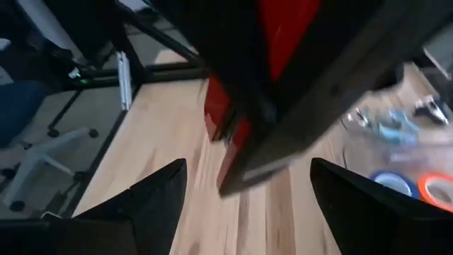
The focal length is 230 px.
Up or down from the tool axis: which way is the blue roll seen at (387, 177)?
Shift down.
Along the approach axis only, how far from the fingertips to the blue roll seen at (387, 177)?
It's 18.6 centimetres.
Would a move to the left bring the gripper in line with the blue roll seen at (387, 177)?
No
